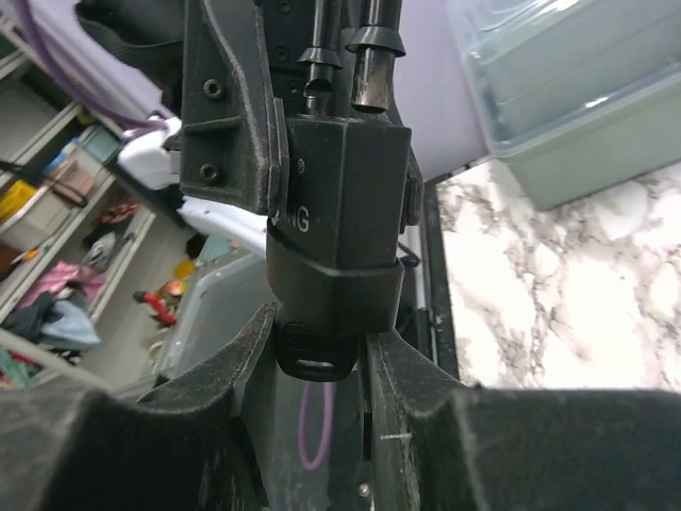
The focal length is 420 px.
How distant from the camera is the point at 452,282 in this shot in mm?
501

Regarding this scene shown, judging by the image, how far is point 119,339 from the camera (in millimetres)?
2341

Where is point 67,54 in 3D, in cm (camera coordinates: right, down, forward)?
(-38.2, -28.2, 57.0)

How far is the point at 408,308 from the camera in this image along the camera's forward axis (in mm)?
506

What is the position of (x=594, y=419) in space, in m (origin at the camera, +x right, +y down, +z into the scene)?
(0.020, 0.013, 0.032)

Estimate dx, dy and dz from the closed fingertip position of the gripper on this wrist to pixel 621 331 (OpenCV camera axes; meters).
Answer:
(0.245, 0.043, 0.205)

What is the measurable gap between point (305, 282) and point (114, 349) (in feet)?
8.454

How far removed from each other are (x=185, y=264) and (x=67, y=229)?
94.4 centimetres

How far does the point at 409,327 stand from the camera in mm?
492

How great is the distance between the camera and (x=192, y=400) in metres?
0.068

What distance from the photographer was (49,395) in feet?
0.112

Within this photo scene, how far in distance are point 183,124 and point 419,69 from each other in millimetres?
505

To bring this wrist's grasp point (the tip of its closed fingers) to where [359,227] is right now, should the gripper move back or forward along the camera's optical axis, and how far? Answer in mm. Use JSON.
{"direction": "back", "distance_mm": 61}

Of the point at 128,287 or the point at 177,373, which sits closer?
the point at 177,373

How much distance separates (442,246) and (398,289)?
47.1 centimetres

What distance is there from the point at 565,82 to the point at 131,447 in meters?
0.431

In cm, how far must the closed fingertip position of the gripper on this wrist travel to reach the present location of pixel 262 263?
68.3

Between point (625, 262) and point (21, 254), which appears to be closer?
point (625, 262)

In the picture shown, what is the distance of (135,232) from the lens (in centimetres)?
232.0

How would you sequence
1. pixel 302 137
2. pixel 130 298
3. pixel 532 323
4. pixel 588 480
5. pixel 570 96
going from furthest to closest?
pixel 130 298, pixel 532 323, pixel 570 96, pixel 302 137, pixel 588 480

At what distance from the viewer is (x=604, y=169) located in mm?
423

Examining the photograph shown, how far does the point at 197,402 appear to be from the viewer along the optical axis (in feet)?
0.221

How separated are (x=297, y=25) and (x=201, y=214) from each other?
1.113 feet

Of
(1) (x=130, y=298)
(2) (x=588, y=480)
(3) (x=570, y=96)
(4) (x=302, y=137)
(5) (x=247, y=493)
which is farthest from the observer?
(1) (x=130, y=298)

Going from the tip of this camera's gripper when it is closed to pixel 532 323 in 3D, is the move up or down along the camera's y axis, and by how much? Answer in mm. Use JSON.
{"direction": "down", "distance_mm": 44}

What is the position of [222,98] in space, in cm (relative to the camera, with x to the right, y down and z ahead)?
(-4.4, -5.8, 15.1)

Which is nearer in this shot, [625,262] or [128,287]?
[625,262]
